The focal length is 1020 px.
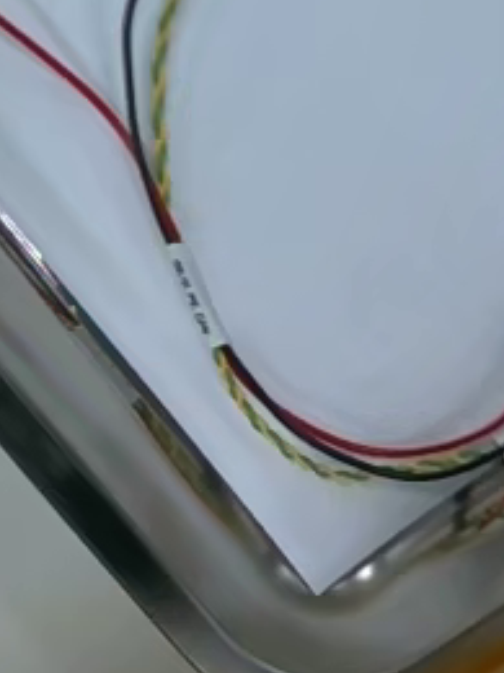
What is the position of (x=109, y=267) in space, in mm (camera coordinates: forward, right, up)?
(225, -31, 15)

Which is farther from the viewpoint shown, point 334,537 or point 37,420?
point 334,537

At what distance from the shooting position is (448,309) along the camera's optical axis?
0.218 m

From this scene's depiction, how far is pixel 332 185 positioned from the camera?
216 millimetres

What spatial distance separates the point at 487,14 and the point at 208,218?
0.069 meters

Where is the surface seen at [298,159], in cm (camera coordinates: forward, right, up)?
(21.5, 1.0, 3.6)

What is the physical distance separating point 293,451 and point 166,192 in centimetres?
6.3

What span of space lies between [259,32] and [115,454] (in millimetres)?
91

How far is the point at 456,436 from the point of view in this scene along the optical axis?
22.3 cm

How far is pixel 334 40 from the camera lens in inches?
8.25

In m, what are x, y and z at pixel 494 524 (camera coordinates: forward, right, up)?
(0.218, 0.052, -0.041)

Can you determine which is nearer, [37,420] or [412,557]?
[37,420]

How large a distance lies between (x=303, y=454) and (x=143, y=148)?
0.075 m

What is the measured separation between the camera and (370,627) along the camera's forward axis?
8.63 inches

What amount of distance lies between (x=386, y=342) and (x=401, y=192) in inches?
1.25

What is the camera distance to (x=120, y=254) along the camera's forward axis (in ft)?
0.735

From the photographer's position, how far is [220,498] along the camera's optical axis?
0.229m

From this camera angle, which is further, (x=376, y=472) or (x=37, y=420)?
(x=376, y=472)

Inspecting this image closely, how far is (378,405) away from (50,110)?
0.310 ft

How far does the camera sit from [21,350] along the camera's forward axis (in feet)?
0.687

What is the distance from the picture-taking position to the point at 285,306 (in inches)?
8.74
